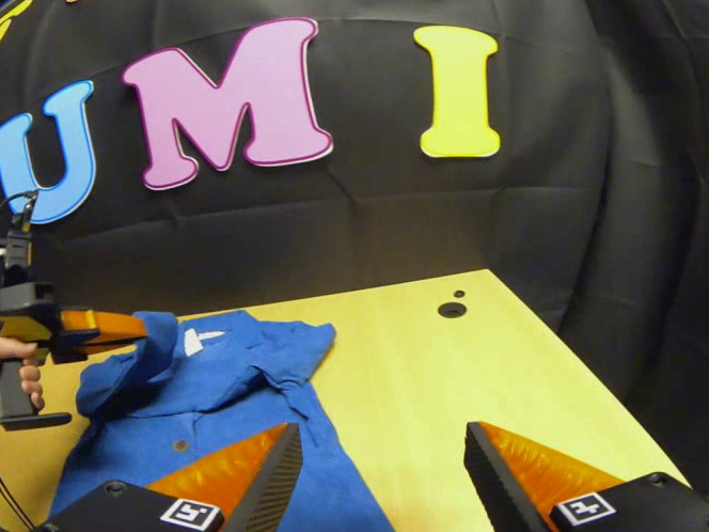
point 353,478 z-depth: 30.4 cm.
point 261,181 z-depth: 59.0 cm.
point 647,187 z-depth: 51.8 cm.
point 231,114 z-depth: 51.7 cm.
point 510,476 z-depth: 8.2 cm.
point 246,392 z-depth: 45.1 cm.
